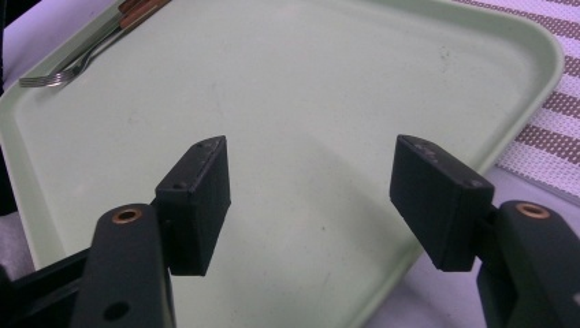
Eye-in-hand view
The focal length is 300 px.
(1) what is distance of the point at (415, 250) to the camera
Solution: I'd say 4.5 inches.
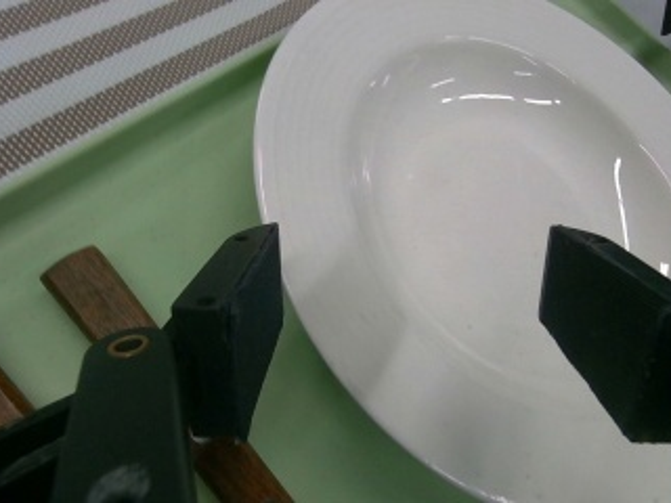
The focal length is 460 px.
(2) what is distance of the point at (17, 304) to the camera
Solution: I'd say 5.2 inches.
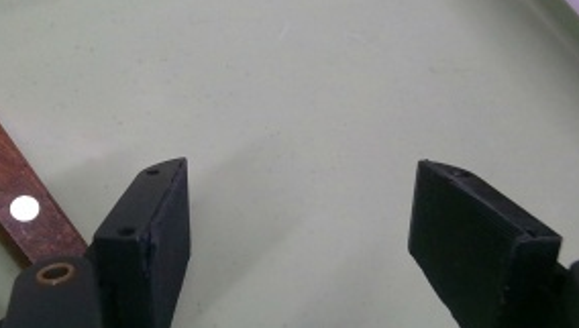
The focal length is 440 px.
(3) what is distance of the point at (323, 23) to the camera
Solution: I'd say 7.7 inches.
